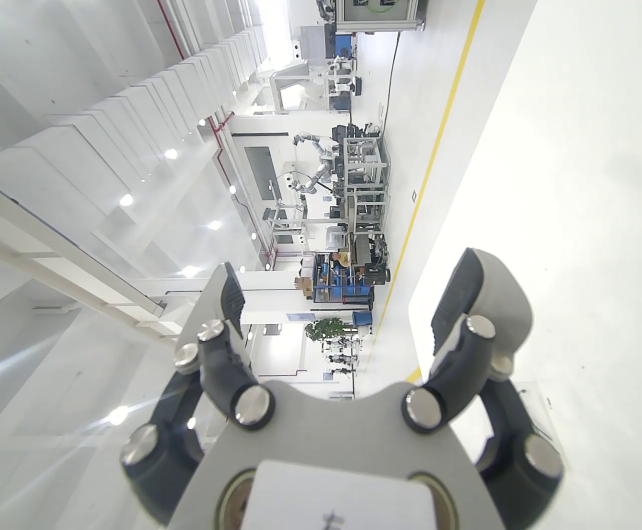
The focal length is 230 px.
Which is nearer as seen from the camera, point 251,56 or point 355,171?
point 355,171

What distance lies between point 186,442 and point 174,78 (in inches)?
219.97

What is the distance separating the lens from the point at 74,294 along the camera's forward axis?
12.920 feet

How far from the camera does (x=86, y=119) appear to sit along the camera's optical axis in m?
2.758

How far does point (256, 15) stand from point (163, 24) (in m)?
2.328

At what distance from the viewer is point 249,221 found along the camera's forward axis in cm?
738.3

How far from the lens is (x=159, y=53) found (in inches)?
170.07

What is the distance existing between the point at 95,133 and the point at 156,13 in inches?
125.05

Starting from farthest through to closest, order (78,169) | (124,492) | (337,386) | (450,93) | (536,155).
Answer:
(337,386) > (124,492) > (78,169) > (450,93) > (536,155)

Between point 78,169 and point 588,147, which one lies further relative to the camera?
point 78,169

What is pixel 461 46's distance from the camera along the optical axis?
1.729 metres

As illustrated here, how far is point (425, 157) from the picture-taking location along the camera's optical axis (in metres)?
2.460

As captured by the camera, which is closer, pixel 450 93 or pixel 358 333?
pixel 450 93

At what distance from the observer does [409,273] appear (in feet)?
10.108

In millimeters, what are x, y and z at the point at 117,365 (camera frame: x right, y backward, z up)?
(-4408, -4408, -2308)

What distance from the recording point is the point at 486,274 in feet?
0.276

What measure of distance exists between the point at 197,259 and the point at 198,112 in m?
3.353

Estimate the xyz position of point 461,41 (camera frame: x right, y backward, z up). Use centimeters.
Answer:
(93.0, -171.3, 158.4)

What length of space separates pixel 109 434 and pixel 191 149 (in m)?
5.781

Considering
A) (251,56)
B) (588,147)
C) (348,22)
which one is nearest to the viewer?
(588,147)

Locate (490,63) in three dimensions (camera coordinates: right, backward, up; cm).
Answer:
(94.8, -141.4, 116.4)

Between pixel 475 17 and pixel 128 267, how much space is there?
19.867 feet

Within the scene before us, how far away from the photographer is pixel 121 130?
3.168 metres
